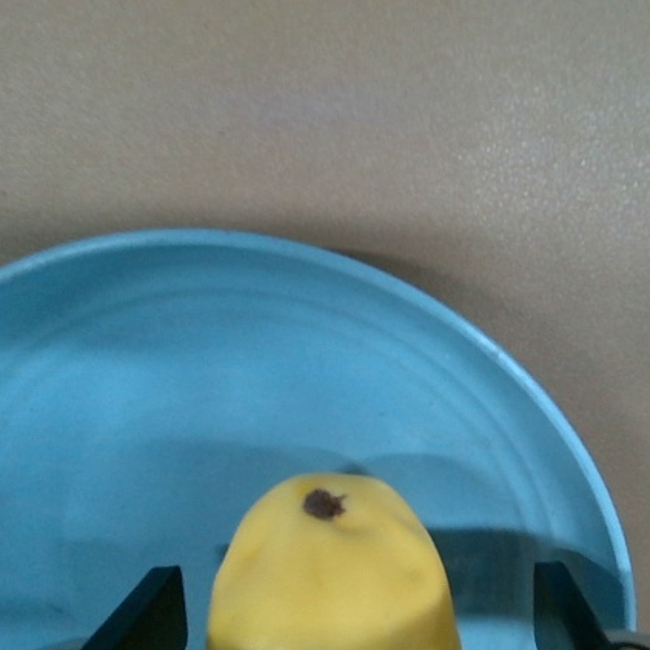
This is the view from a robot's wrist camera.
Prompt: Distance between end-effector fingertips and the plate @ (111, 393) in inches?
Response: The plate is 3.3 inches away.

